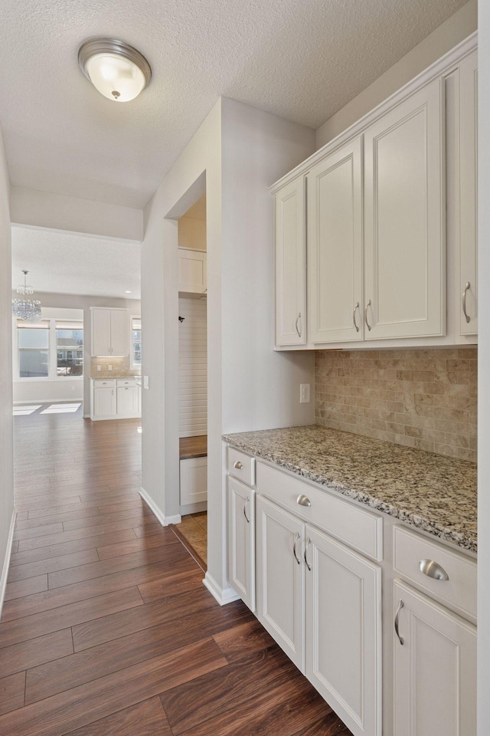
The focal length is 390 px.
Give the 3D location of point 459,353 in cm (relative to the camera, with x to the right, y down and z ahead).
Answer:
(85, -6, 155)

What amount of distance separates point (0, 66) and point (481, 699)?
9.40 ft

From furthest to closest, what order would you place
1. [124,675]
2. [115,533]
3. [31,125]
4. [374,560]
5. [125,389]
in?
[125,389] → [115,533] → [31,125] → [124,675] → [374,560]

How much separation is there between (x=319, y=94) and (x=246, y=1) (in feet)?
2.33

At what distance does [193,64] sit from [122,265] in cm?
461

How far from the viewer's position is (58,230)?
3.32m

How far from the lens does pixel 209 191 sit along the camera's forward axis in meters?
2.24

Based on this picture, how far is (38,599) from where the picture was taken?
2189mm

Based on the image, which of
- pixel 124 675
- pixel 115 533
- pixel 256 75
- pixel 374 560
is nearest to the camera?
pixel 374 560

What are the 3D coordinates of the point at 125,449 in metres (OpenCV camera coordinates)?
(-1.77, 1.20, 5.76)

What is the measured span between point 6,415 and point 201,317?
1.76 m

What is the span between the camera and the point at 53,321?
10.4m

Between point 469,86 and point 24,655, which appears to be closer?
point 469,86

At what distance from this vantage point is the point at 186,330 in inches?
142

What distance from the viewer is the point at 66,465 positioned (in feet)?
15.9

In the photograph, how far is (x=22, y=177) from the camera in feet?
9.87

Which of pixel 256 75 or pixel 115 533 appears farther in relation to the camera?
pixel 115 533

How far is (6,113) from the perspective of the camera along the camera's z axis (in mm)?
2236

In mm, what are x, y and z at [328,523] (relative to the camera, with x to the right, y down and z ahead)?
(287, 536, 1350)

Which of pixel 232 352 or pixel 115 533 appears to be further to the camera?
pixel 115 533

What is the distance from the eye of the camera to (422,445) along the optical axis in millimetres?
1712

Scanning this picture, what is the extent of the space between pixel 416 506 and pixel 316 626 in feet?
2.24

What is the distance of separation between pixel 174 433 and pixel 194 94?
7.37ft
